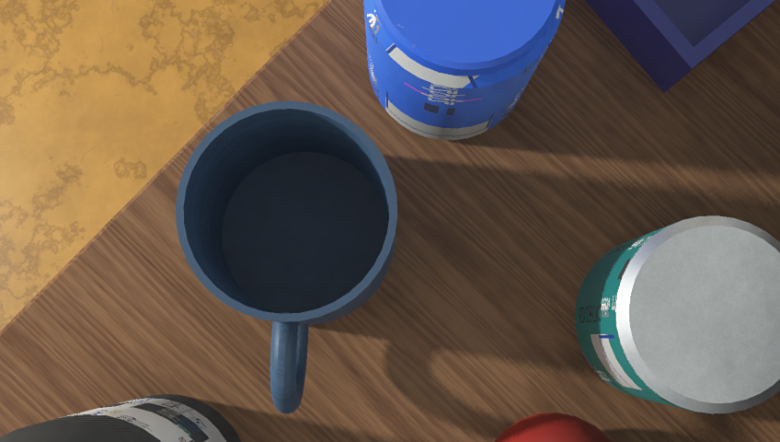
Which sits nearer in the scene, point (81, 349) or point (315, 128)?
point (315, 128)

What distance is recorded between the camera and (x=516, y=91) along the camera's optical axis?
502mm

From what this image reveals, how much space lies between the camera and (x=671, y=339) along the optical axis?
0.457 metres

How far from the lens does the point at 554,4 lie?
43.3 centimetres

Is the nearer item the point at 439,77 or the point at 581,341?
the point at 439,77

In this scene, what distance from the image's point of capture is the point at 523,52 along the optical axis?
43.5 cm

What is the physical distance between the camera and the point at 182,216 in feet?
1.506

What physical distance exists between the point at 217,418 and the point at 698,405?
211 mm

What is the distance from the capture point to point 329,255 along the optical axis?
56.6 centimetres

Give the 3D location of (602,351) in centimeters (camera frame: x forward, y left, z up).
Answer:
(50.7, -8.7, -5.3)

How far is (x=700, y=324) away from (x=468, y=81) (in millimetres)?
125

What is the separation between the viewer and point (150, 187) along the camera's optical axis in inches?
22.56

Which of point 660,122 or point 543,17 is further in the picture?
point 660,122

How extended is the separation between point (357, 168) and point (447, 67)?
138mm

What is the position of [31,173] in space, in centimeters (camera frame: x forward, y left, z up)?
(134.1, 39.0, 5.2)

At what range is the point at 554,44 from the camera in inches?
22.82

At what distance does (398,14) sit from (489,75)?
0.041m
